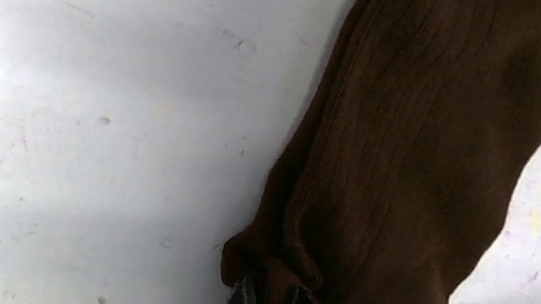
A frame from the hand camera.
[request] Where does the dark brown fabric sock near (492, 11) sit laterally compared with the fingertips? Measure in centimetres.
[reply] 5.6 centimetres to the right
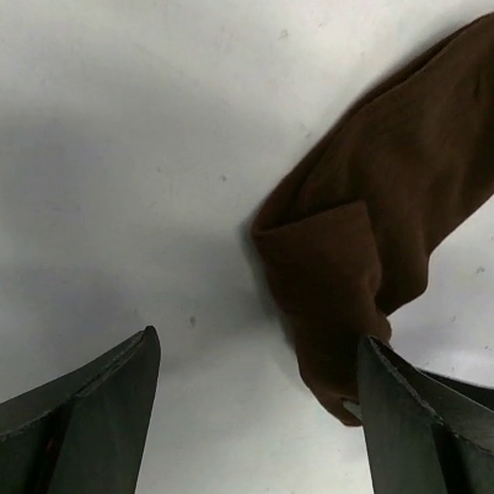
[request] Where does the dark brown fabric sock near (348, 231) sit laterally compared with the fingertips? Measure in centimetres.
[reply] 3.0 centimetres to the right
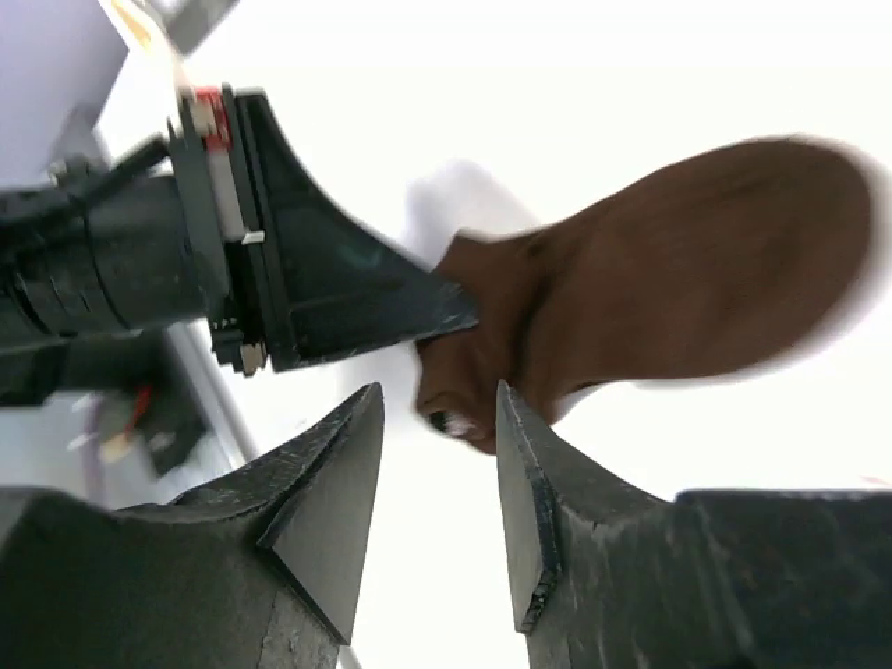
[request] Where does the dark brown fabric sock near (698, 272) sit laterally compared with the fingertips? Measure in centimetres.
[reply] 9.0 centimetres to the right
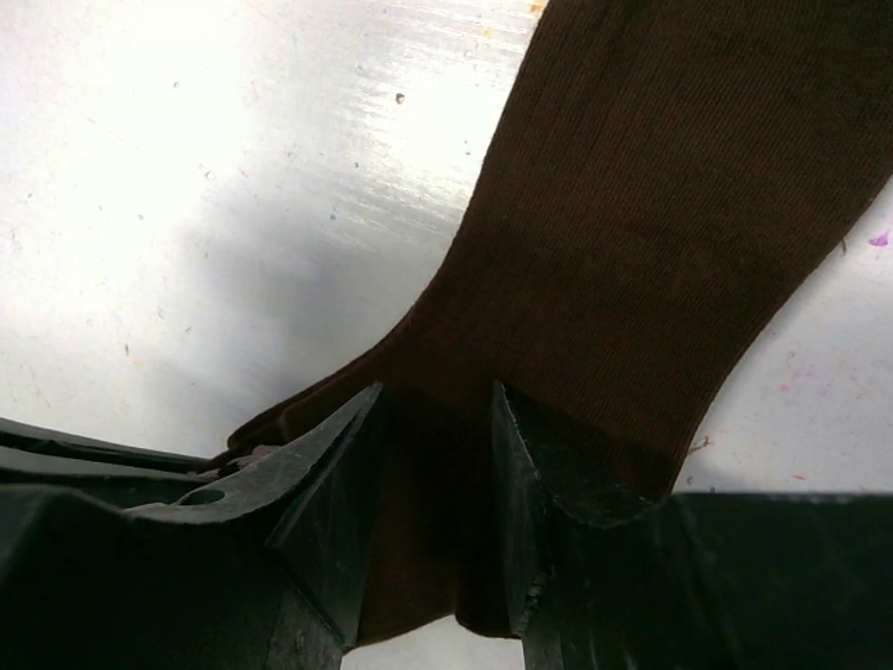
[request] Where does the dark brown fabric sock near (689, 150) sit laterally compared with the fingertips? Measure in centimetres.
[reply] 5.9 centimetres to the right
